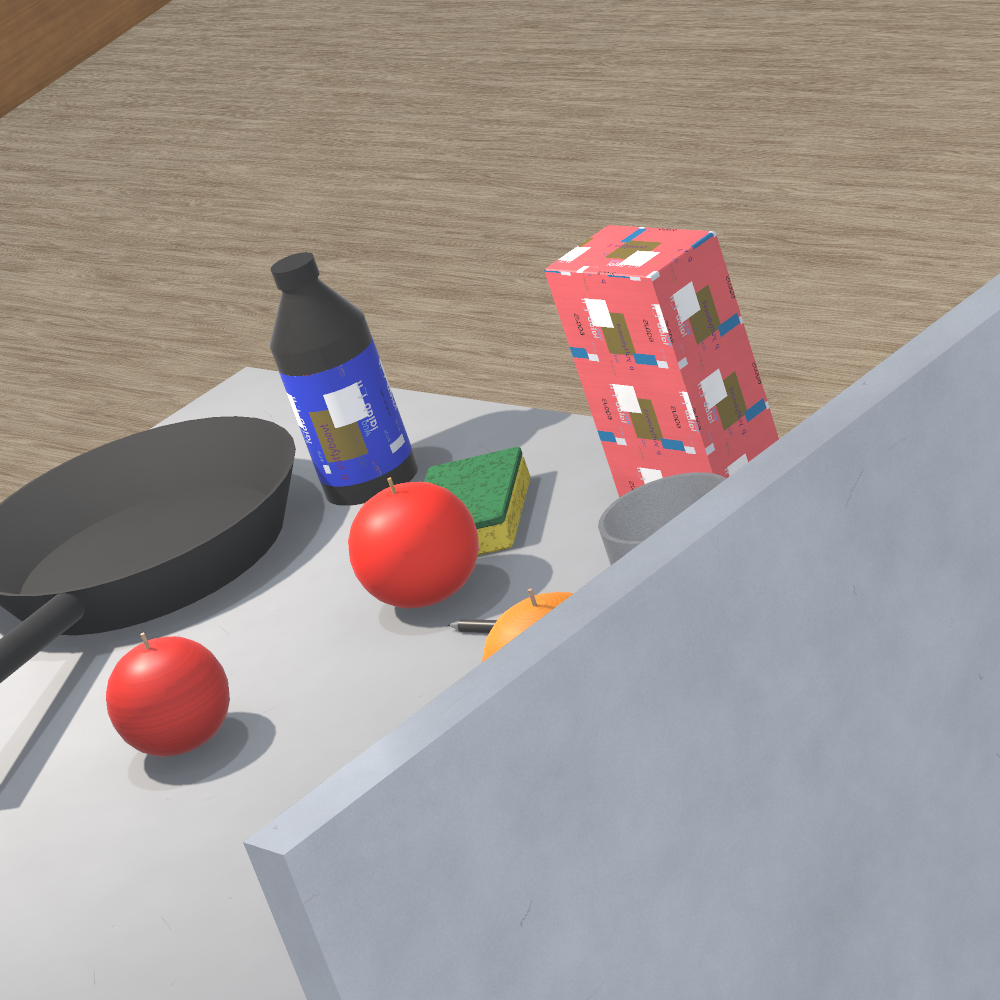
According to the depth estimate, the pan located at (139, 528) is 2.27 m from the camera.
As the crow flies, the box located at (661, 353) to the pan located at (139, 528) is 0.47 m.
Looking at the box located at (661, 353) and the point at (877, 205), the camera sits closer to the box located at (661, 353).
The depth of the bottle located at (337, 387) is 2.17 m.
